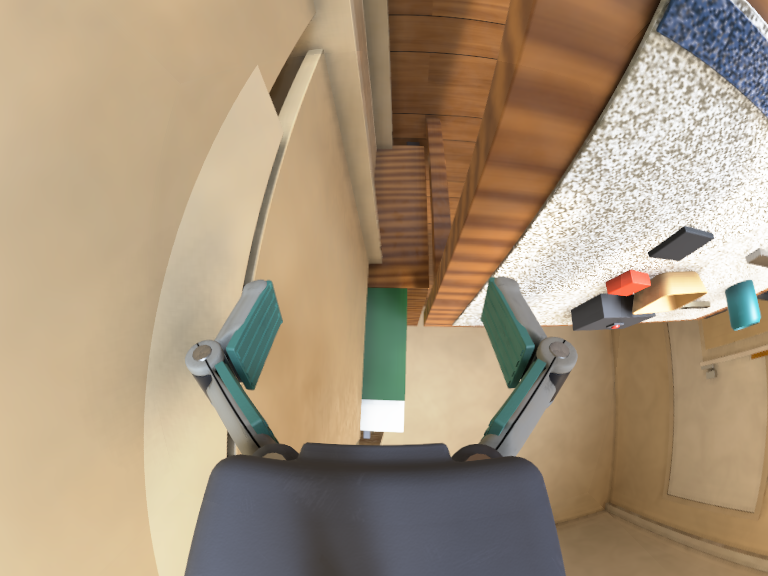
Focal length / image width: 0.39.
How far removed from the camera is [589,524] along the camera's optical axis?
212.6 cm

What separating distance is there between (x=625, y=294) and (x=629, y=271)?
69 mm

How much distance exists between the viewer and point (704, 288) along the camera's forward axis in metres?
0.310

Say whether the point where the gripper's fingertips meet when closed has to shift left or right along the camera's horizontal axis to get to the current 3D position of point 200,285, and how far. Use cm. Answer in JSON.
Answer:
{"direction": "left", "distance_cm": 8.5}

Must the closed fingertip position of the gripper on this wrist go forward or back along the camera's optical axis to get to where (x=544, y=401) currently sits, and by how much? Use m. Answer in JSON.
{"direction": "back", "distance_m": 0.054}

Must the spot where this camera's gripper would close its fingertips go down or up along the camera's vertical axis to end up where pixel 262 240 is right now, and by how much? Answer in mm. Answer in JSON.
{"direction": "up", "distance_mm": 38}

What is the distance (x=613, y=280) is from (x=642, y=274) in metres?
0.054

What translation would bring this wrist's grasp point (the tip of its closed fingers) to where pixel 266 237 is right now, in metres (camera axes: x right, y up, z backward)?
(-0.081, 0.041, -0.063)

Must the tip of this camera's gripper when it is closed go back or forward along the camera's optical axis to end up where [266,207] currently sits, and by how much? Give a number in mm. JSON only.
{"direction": "forward", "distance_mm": 63}

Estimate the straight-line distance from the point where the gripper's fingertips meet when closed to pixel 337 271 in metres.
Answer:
0.322

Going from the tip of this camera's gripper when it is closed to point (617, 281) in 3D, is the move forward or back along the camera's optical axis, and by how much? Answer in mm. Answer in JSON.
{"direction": "forward", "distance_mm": 250}

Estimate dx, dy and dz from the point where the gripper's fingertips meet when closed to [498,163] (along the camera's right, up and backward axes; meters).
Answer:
(0.092, 0.103, -0.076)

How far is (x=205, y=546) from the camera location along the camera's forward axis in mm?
33

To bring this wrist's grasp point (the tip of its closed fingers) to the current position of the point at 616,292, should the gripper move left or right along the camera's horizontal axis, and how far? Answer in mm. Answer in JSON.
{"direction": "right", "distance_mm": 388}

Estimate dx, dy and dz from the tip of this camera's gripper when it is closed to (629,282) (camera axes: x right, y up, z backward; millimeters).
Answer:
(382, 14, -223)

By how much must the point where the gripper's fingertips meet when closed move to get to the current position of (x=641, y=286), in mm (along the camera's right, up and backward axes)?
(420, 8, -230)

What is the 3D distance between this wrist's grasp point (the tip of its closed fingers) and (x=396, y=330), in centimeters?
71.0

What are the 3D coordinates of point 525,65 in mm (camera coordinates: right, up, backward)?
(81, 128, -127)

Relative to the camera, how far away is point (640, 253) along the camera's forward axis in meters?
0.309

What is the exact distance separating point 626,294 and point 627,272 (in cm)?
6.7
